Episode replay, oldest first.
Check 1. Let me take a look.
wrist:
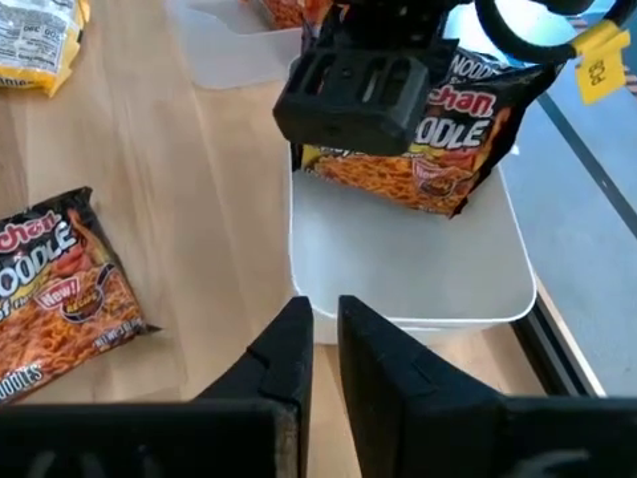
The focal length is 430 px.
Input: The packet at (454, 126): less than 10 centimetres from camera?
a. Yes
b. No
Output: b
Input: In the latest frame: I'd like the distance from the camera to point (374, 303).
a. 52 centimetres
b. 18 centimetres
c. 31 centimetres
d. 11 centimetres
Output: c
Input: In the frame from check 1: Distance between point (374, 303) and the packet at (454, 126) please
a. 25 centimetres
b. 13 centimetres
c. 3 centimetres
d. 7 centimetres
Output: b
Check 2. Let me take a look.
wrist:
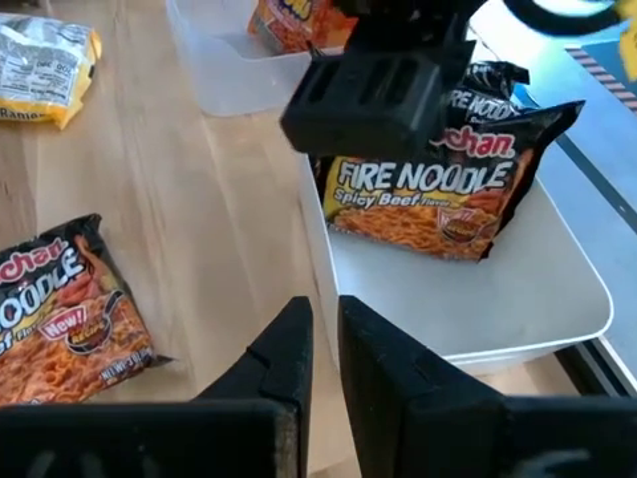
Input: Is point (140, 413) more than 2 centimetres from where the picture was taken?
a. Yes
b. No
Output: a
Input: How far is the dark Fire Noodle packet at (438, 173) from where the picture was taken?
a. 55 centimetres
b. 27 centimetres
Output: b
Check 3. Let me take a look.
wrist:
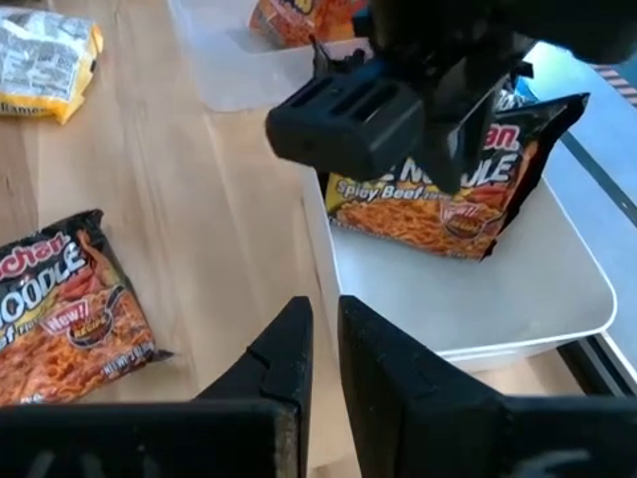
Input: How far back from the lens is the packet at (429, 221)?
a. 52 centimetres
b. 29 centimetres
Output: b
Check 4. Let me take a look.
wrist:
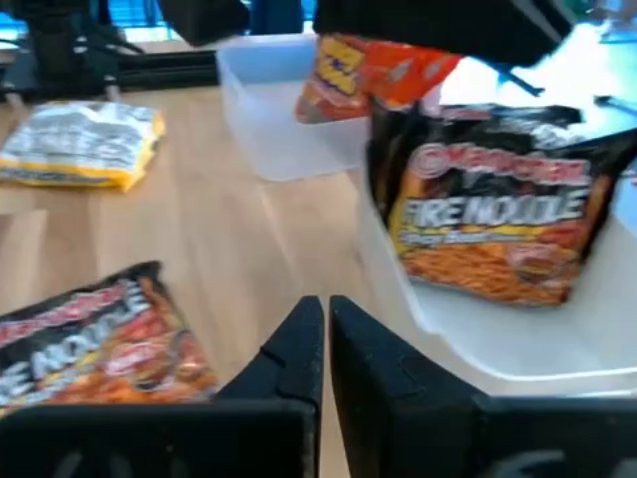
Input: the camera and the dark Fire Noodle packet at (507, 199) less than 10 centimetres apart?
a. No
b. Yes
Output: a
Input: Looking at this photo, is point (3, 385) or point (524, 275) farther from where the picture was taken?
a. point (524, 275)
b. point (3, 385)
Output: a
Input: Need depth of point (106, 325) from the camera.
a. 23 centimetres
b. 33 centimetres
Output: a
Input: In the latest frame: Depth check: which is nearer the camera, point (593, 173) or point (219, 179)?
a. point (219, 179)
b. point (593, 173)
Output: b
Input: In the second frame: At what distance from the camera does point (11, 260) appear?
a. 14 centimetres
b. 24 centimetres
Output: b
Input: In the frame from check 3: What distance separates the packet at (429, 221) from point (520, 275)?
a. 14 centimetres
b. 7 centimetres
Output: b
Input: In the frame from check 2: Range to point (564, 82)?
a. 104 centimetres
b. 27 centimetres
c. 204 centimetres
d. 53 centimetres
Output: c
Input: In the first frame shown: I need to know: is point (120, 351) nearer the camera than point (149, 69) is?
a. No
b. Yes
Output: b
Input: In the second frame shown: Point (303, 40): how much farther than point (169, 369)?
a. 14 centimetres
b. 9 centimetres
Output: a
